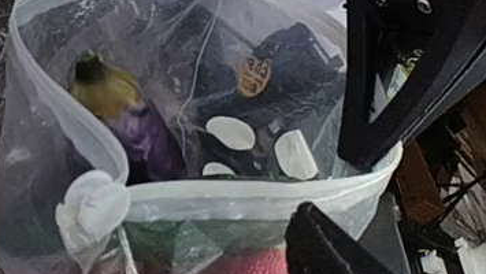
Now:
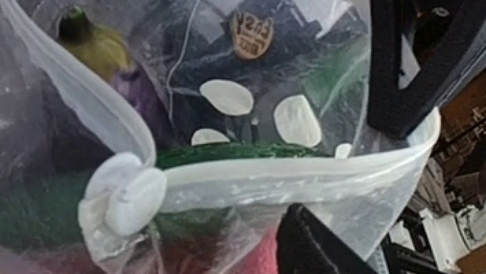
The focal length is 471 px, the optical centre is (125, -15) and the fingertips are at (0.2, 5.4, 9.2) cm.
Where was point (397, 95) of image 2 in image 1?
[365, 129]
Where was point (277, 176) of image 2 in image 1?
[230, 196]
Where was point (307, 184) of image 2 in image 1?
[258, 204]
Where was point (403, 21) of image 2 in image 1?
[378, 61]
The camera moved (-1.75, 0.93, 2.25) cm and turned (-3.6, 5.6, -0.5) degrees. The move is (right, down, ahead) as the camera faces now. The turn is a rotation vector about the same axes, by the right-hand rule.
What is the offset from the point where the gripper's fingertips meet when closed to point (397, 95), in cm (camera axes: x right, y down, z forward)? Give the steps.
Match in image 1: (365, 129)
Lens distortion: large, but it mostly cancels out here
Without the rotation = (365, 129) rotated by (3.6, -5.6, 0.5) degrees = (305, 94)
Shift in x = 305 - 397 = -92 px
Pixels from centre = 305 - 125 = 180 px
Depth = (focal length · move right - pixels from centre · move ahead) / shift = (471 · (-1.75) - 180 · 2.25) / (-92) = (-824.25 - 405) / (-92) = -1229.25 / (-92) = 13.4 cm
Right of the camera ≈ 9.0 cm
Down from the camera ≈ 3.6 cm
From the fingertips = (right, down, depth) - fingertips = (9.0, 3.6, 13.4) - (0.2, 5.4, 9.2) = (8.8, -1.8, 4.2) cm
Would closing now pinch that exact spot? no
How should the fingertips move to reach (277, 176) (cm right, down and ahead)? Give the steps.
Match in image 1: (230, 196)
Lens distortion: large, but it mostly cancels out here
Without the rotation = (230, 196) rotated by (3.6, -5.6, 0.5) degrees = (179, 159)
Shift in x = 179 - 277 = -98 px
Pixels from centre = 179 - 125 = 54 px
Depth = (focal length · move right - pixels from centre · move ahead) / shift = (471 · (-1.75) - 54 · 2.25) / (-98) = (-824.25 - 121.5) / (-98) = -945.75 / (-98) = 9.7 cm
Right of the camera ≈ 3.4 cm
Down from the camera ≈ 4.3 cm
From the fingertips = (right, down, depth) - fingertips = (3.4, 4.3, 9.7) - (0.2, 5.4, 9.2) = (3.2, -1.1, 0.5) cm
Would closing now pinch that exact spot? maybe
